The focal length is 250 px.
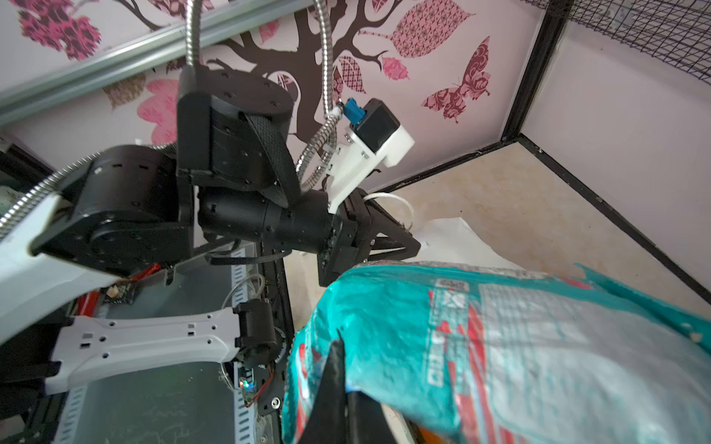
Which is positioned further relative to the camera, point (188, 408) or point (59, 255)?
point (188, 408)

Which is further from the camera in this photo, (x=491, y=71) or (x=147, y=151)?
(x=491, y=71)

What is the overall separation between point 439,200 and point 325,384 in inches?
24.38

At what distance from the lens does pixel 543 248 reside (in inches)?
20.45

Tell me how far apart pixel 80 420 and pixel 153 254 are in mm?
632

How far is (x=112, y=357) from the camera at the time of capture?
287mm

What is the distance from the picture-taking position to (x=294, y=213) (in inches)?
8.44

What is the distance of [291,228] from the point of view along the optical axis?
0.21m

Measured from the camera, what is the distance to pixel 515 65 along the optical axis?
1.943 ft

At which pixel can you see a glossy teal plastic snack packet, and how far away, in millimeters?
(500, 346), 68 millimeters

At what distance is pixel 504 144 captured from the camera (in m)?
0.70

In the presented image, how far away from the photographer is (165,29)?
14.14 inches

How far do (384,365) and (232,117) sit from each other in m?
0.14

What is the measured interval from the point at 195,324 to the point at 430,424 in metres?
0.39

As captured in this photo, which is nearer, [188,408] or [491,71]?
[188,408]

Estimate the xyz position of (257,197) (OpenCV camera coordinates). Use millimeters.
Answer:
(-73, -11, 208)

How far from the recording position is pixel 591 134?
1.793ft

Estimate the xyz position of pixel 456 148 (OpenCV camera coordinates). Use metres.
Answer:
(0.332, -0.172, 0.739)
